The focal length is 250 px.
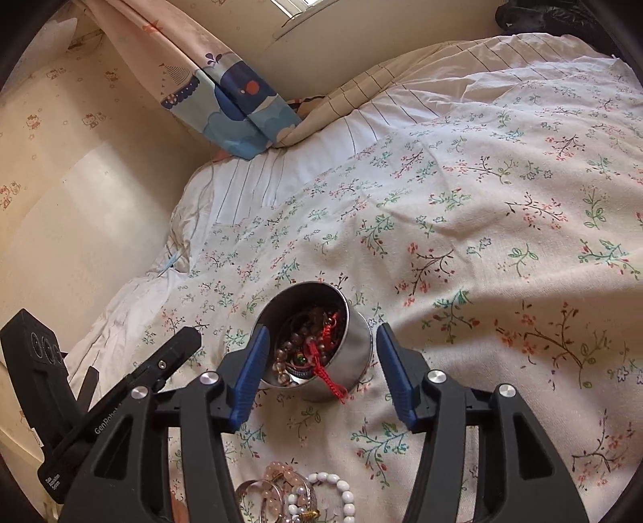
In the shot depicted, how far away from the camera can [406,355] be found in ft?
0.306

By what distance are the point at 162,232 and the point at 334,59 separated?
0.938 m

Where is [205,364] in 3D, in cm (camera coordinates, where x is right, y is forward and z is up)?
(-17.8, 32.8, -14.4)

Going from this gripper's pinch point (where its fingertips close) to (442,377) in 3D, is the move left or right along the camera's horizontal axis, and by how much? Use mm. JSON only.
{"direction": "right", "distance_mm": 41}

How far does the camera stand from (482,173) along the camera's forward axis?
196mm

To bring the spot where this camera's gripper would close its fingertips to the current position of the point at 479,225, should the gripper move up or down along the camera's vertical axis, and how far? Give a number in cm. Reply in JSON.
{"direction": "up", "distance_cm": 7.1}

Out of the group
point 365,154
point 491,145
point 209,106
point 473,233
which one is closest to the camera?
point 473,233

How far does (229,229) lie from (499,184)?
2.011 ft

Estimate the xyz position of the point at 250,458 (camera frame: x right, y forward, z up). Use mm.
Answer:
(-66, 170, -172)

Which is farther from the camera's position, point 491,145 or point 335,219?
point 335,219

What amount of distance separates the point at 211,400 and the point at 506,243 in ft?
0.637

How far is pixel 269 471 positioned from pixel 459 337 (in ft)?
0.616

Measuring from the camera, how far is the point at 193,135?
1018 mm

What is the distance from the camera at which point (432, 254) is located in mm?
179

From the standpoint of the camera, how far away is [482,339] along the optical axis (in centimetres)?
12.5

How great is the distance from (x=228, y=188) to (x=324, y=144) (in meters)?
0.328

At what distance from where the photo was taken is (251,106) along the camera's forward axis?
726 millimetres

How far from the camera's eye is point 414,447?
118mm

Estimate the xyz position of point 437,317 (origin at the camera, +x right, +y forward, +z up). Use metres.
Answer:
(0.077, 0.153, -0.032)

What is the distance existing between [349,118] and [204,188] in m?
0.509

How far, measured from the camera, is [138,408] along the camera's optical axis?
0.172 feet

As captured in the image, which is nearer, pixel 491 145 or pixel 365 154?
pixel 491 145

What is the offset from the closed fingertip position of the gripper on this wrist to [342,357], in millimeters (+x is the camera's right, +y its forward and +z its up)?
(13, 37, -24)

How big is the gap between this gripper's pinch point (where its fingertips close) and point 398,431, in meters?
0.084

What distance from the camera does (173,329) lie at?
1.336 ft

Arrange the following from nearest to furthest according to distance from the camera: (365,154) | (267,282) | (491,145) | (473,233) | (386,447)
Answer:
1. (386,447)
2. (473,233)
3. (491,145)
4. (267,282)
5. (365,154)

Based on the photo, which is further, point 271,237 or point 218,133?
point 218,133
